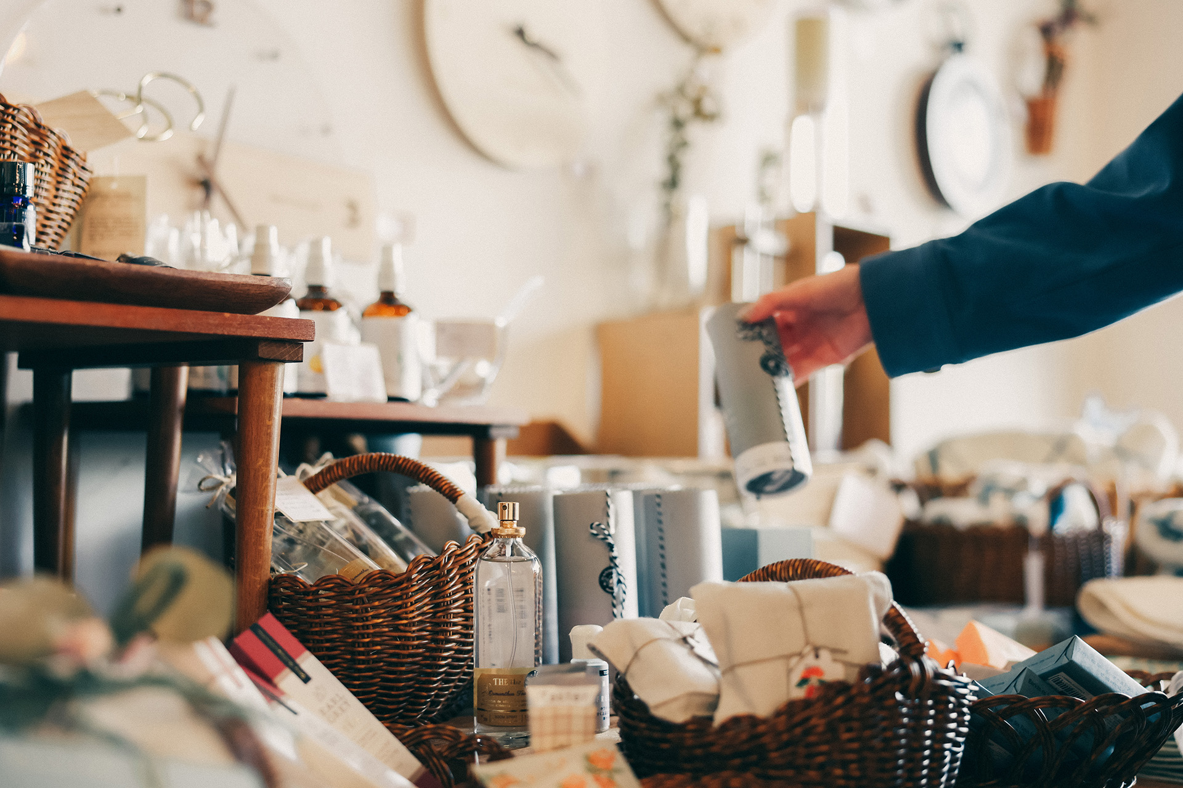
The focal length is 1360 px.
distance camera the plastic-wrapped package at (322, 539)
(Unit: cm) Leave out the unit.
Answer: 112.1
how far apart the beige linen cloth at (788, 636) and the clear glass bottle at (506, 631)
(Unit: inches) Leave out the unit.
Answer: 10.0
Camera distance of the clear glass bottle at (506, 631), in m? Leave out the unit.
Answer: 1.064
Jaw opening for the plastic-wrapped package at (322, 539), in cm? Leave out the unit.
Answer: 10.3
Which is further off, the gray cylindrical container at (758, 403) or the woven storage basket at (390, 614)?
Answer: gray cylindrical container
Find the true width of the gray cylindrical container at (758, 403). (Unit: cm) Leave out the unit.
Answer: 6.6
